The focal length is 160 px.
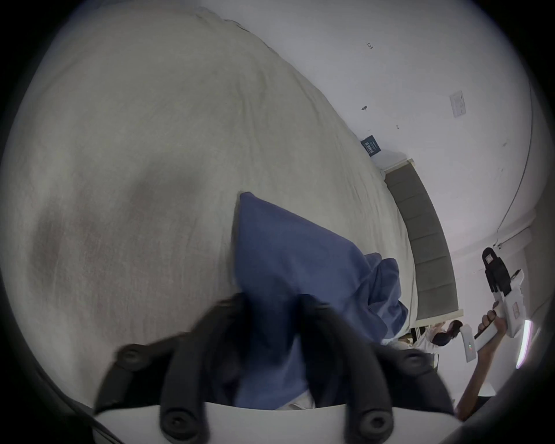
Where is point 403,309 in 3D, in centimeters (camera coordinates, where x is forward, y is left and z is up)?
(26.3, -28.3, -19.5)

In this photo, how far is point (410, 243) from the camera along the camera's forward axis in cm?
80.1

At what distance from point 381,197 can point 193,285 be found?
820 mm

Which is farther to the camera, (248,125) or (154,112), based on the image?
(248,125)

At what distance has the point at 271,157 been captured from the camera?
6.76 inches

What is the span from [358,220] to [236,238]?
11.22 inches

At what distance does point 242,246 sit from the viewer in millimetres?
113

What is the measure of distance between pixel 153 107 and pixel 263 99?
0.552 ft

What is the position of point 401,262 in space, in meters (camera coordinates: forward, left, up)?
(0.620, -0.584, -0.186)

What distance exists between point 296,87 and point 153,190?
1.646 ft

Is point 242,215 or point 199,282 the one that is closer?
point 199,282

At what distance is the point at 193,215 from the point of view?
0.319ft

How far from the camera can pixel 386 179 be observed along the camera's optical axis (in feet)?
3.64

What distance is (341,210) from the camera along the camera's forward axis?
26.5 centimetres

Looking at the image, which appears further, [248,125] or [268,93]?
[268,93]

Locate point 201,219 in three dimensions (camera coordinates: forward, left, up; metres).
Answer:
(0.101, 0.050, 0.002)

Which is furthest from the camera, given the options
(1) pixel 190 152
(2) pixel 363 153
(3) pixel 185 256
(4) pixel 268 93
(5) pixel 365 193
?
(2) pixel 363 153

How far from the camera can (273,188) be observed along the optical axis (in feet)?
0.52

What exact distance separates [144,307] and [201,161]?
0.10 meters

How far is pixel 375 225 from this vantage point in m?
0.43

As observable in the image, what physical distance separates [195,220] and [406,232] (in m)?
1.13

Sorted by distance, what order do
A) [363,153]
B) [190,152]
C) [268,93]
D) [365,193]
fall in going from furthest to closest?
[363,153] → [365,193] → [268,93] → [190,152]

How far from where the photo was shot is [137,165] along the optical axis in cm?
7.6
